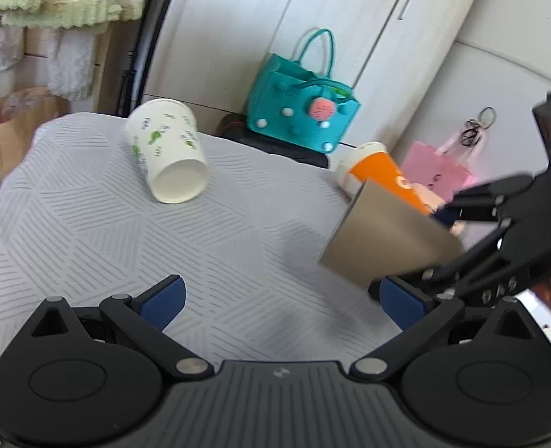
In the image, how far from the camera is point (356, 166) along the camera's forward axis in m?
0.371

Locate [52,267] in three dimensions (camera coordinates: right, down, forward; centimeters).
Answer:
(-14.9, 3.2, 16.2)

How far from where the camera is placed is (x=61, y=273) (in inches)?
6.44

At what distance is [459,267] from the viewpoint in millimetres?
144

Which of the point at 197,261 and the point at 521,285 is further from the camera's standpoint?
the point at 197,261

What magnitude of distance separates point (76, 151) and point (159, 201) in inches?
4.22

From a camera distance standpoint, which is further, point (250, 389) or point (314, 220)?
point (314, 220)

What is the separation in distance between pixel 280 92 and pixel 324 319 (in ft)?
2.247

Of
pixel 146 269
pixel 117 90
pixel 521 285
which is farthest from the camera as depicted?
pixel 117 90

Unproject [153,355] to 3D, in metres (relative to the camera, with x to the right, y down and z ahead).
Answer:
(-0.029, 0.032, 0.065)

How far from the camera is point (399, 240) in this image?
0.638 feet

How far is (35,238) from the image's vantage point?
0.551ft

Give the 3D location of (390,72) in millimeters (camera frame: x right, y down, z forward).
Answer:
(439, -569, 996)

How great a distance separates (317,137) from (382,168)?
0.559 metres

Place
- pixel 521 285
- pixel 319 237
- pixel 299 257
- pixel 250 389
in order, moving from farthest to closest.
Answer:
pixel 319 237, pixel 299 257, pixel 521 285, pixel 250 389

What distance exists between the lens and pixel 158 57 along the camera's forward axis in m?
0.764

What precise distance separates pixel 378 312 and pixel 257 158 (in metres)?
0.240

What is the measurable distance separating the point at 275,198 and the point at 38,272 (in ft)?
0.811

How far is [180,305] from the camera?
0.131 meters

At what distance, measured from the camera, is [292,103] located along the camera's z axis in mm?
792

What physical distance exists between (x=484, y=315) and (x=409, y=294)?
0.035 metres

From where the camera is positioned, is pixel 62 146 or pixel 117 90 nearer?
pixel 62 146

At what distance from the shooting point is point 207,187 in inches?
11.66
